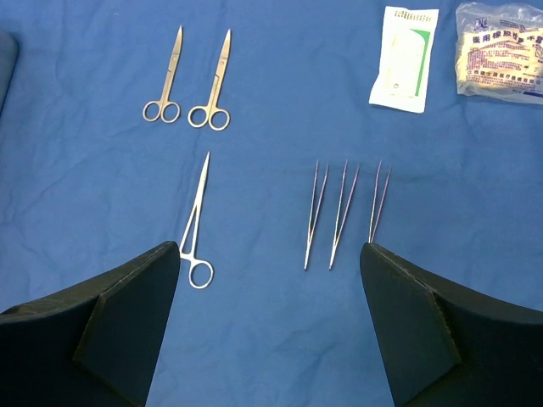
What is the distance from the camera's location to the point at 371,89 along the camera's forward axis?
1.247 feet

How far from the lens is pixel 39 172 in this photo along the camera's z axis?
0.439 meters

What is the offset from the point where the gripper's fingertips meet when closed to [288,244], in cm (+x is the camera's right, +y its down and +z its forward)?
(2.4, 2.7, 21.4)

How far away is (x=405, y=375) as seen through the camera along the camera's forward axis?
0.098 metres

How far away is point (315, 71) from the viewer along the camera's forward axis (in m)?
0.397

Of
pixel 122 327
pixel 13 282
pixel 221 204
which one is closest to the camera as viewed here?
pixel 122 327

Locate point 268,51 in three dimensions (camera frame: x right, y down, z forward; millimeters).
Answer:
(-2, -188, 414)

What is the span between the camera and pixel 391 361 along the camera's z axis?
0.358 feet

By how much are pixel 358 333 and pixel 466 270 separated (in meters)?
0.123

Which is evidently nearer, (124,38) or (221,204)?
(221,204)

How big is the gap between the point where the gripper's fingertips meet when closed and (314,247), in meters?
0.217

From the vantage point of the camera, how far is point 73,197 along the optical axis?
423mm

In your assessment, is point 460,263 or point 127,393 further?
point 460,263

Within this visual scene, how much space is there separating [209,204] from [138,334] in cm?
28.7

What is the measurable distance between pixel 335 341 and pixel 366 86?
0.281m

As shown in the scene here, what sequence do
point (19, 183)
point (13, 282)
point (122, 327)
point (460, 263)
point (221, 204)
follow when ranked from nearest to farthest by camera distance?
point (122, 327) < point (460, 263) < point (221, 204) < point (13, 282) < point (19, 183)

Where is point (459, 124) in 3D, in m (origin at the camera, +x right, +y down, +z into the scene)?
(0.203, -0.084, 0.354)

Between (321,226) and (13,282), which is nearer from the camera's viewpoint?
(321,226)

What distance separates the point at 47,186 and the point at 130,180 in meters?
0.119

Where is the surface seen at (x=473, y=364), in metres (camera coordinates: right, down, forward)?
(0.039, 0.031, 0.064)

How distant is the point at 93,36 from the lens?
467 mm

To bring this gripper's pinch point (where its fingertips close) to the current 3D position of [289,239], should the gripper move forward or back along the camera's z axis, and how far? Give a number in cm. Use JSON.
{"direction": "forward", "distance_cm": 21.5}

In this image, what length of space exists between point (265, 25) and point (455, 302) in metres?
0.427

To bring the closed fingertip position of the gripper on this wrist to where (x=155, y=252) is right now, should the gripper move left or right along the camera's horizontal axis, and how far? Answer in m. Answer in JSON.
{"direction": "left", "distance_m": 0.041}

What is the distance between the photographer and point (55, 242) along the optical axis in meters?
0.415

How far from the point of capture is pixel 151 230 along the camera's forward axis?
39.5 cm
